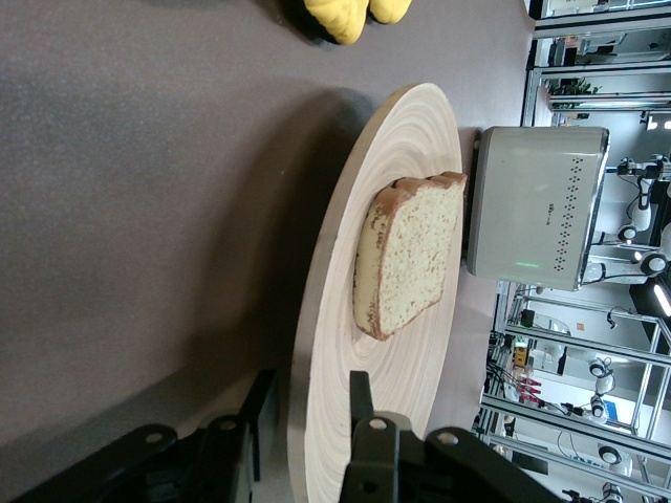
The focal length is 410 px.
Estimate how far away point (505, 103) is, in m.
0.883
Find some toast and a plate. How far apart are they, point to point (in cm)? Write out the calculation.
Toast: pixel (404, 252), depth ~ 26.6 cm
Plate: pixel (409, 137), depth ~ 26.5 cm
Difference in the image plane ~ 7.5 cm
Depth difference = 26.6 - 26.5 = 0.1 cm
Total distance = sqrt(difference in the image plane**2 + depth difference**2) = sqrt(7.5**2 + 0.1**2) = 7.5 cm
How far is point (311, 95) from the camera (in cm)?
21.2
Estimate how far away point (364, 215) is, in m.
0.240
